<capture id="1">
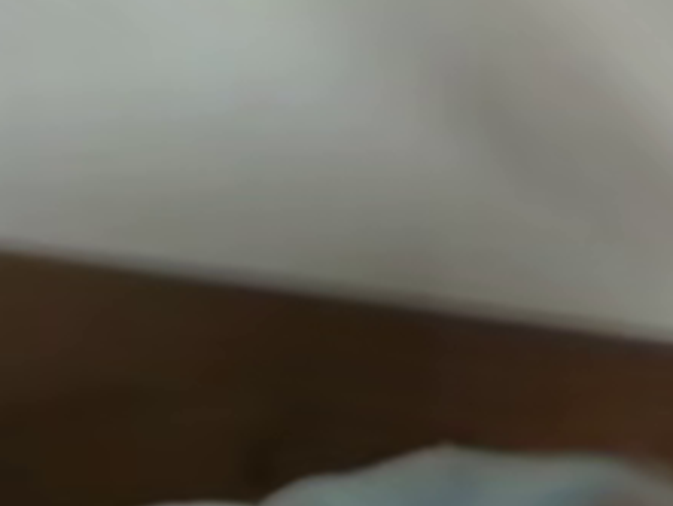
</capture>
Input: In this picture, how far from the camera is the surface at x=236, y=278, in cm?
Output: 51.5 cm
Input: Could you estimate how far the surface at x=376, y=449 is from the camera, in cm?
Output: 48.7 cm
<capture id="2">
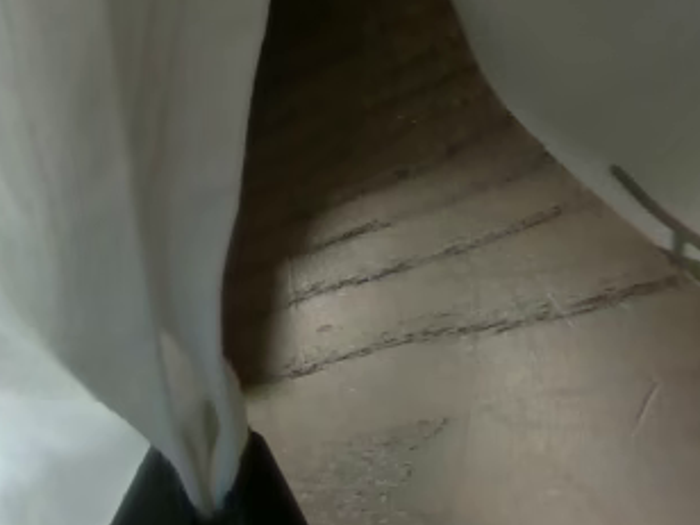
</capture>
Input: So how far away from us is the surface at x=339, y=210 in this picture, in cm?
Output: 12.2 cm
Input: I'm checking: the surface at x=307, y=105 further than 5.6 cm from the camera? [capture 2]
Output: yes
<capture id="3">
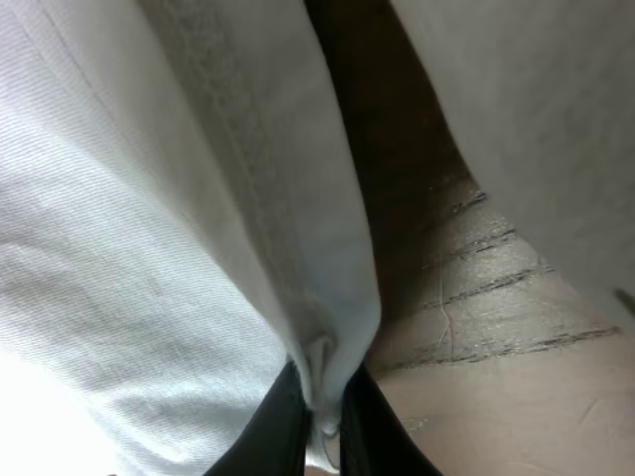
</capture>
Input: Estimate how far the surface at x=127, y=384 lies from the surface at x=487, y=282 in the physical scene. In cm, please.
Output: 9.0 cm
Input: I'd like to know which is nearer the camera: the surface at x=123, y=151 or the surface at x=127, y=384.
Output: the surface at x=123, y=151
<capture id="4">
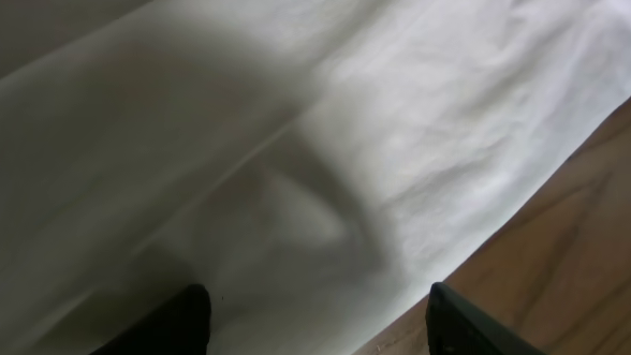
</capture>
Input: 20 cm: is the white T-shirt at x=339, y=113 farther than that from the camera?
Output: no
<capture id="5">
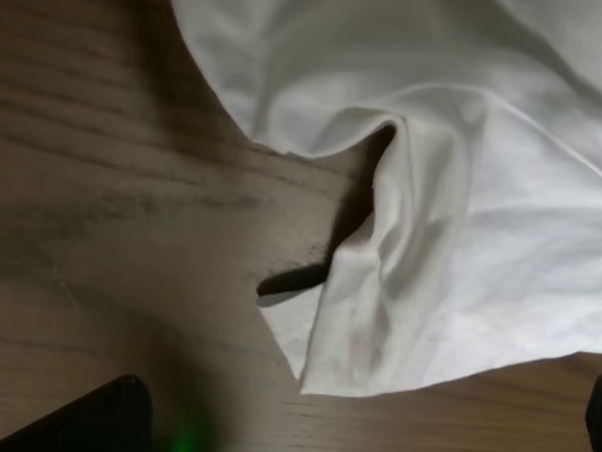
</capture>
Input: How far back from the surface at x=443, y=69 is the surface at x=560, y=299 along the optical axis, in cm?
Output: 3.1 cm
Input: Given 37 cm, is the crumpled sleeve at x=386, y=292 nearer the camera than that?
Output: yes
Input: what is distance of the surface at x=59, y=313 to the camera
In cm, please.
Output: 17.2 cm
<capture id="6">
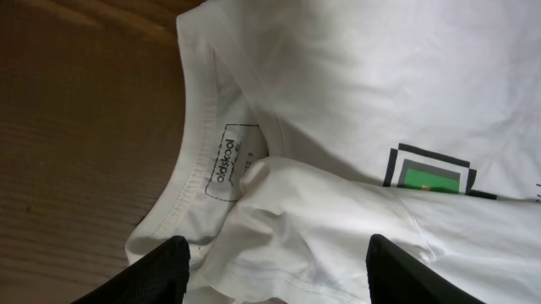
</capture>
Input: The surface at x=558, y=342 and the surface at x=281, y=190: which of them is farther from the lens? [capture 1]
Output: the surface at x=558, y=342
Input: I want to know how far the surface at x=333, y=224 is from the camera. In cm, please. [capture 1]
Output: 46.4 cm
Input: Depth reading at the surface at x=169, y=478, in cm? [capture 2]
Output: 7.9 cm
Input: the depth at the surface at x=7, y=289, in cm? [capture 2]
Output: 13.4 cm
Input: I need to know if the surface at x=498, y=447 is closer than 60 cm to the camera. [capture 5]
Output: yes
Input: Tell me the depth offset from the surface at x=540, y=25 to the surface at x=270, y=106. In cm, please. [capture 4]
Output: -4.0 cm
